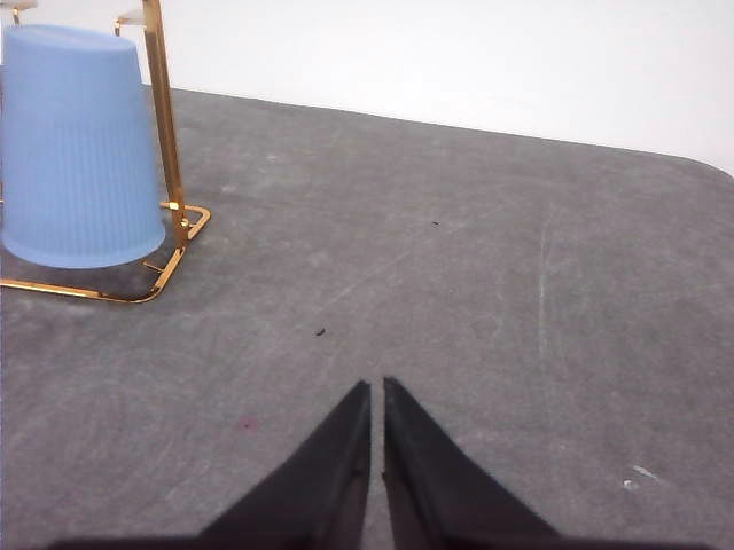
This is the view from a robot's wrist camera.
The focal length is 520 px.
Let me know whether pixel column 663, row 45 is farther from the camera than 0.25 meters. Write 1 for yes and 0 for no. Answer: 1
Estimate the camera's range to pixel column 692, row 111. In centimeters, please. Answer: ~65.3 centimeters
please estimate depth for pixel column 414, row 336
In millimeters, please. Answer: ~321 millimeters
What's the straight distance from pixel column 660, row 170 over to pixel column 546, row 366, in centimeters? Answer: ~44.1 centimeters
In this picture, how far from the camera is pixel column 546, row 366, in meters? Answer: ~0.311 meters
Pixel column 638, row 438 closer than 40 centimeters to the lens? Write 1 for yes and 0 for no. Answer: 1
